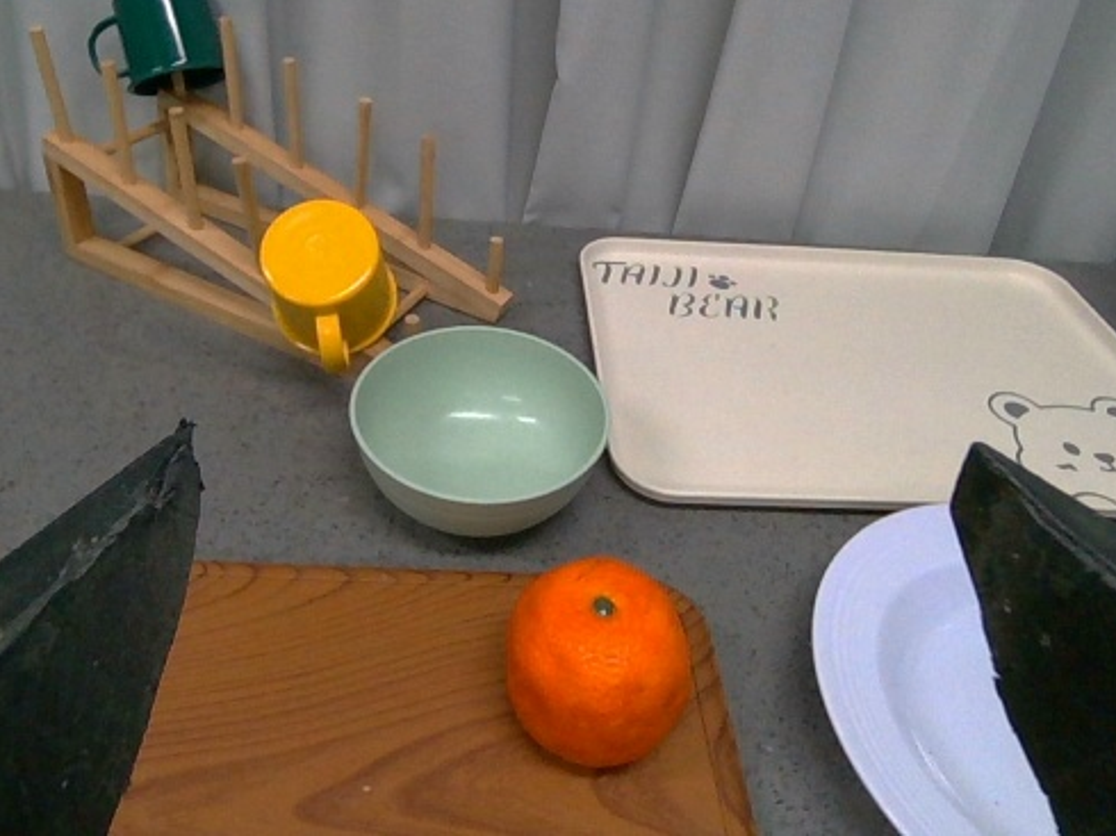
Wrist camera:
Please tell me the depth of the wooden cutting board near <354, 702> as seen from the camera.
38.4 centimetres
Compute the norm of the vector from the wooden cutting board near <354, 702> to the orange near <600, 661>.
11.5 centimetres
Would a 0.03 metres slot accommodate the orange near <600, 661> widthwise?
No
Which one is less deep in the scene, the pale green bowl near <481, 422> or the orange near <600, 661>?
The orange
